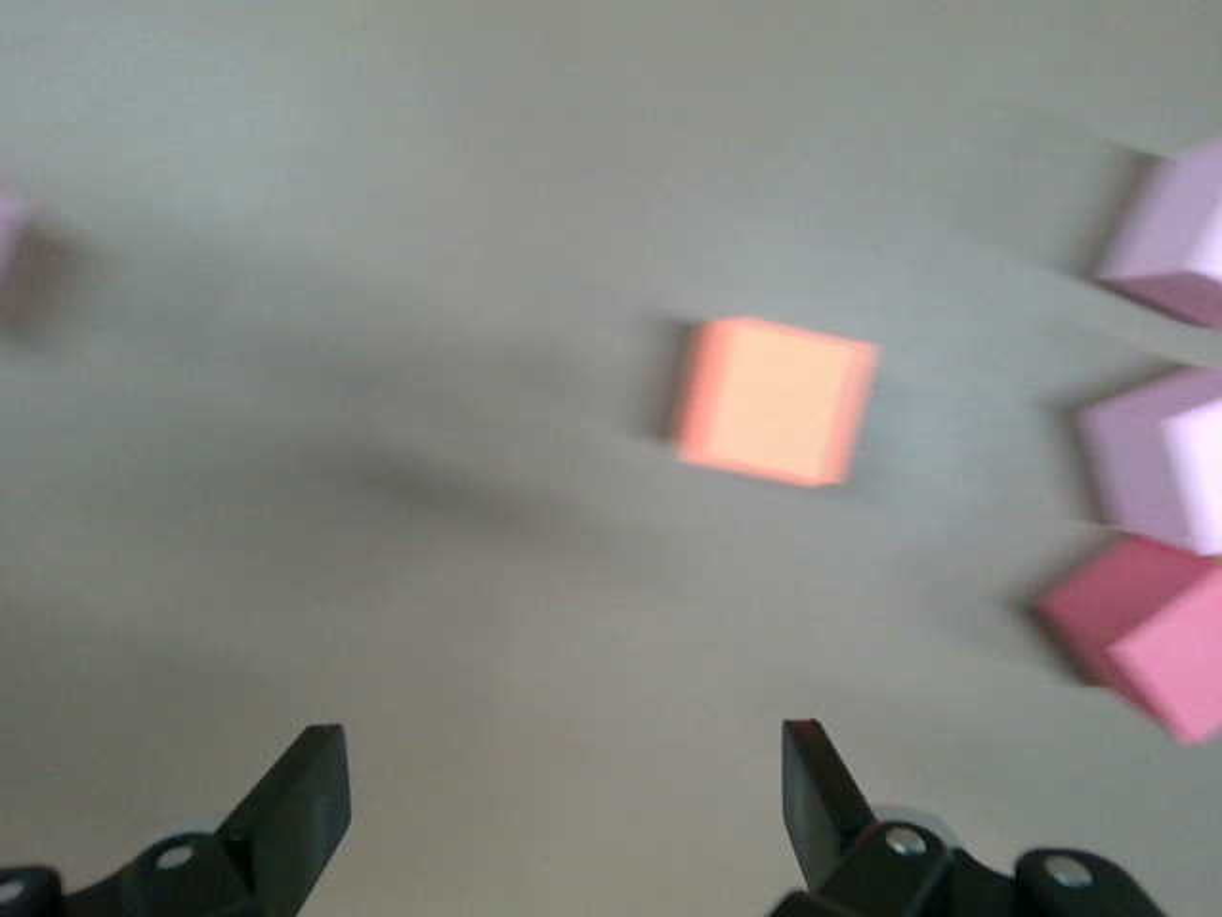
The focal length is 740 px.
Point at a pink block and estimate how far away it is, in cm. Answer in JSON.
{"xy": [1156, 434], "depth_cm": 32.0}
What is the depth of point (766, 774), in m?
0.389
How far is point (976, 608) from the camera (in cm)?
37.6
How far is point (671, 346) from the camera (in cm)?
35.9
